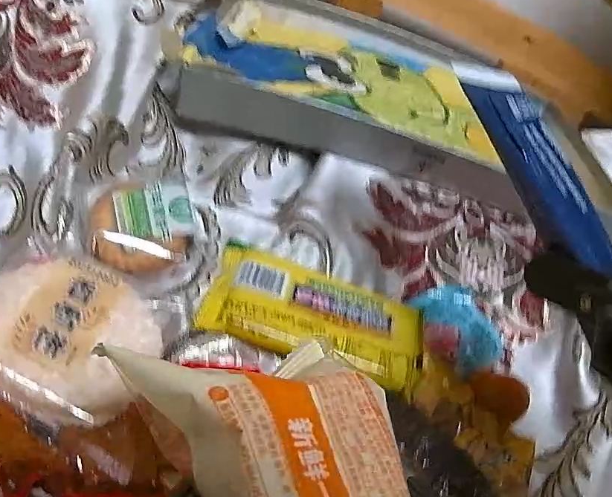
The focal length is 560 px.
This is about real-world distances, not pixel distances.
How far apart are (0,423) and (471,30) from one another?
0.546m

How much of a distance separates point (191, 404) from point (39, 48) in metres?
0.268

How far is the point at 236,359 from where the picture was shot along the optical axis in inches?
9.63

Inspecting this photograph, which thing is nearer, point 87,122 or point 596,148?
point 87,122

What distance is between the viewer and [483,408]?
269 mm

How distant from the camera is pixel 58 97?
0.288m

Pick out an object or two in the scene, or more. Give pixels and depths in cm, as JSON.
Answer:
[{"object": "yellow bar wrapper", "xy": [315, 312], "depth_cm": 26.1}, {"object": "wrapped round biscuit", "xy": [140, 226], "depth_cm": 24.8}, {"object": "blue packet", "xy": [553, 171], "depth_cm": 20.6}, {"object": "round rice cracker", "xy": [70, 327], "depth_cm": 19.1}]

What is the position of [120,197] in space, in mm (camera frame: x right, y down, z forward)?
(-86, -26, 251)

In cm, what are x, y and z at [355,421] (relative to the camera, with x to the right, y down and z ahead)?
(1.1, 4.0, 12.4)

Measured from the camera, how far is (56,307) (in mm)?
195

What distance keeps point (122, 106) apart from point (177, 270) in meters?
0.126

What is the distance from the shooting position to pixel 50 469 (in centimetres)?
16.1

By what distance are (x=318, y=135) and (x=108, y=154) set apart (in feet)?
0.425

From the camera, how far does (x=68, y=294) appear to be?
20.1cm

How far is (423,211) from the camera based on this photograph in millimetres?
350

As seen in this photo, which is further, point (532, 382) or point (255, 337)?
point (532, 382)

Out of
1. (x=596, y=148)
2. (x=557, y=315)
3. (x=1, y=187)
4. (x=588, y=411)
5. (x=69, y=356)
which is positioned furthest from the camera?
(x=596, y=148)

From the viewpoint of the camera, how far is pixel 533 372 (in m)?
0.312
